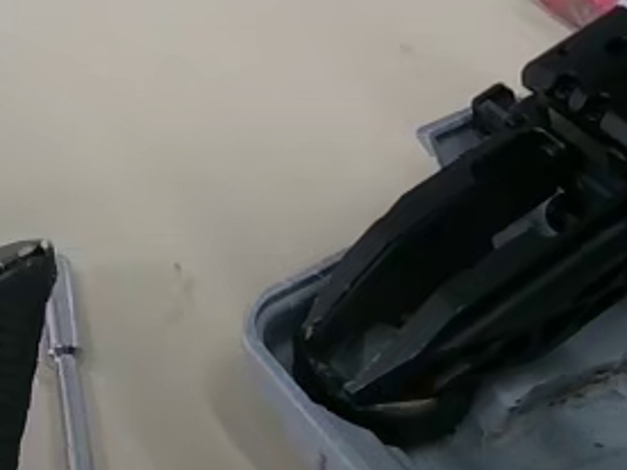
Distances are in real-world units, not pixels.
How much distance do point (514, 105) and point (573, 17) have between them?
177 mm

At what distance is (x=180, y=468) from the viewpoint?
0.200 meters

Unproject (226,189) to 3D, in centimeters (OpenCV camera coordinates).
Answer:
(-2.8, -1.4, 27.0)

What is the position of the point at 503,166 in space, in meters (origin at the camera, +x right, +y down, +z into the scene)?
(0.043, -0.016, 0.205)

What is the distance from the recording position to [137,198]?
0.262 meters

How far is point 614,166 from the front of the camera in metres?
0.187

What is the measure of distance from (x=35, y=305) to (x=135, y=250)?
151 mm

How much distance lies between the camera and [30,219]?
0.249 metres

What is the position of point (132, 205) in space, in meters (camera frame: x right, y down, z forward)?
(-0.054, -0.009, 0.259)

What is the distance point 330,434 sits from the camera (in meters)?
0.194

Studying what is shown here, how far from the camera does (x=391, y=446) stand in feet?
0.660

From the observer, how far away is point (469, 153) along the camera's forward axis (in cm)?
21.0

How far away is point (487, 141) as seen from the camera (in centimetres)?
21.4

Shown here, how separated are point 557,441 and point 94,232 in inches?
5.29

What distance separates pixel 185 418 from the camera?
8.22 inches

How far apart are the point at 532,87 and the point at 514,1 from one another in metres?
0.197
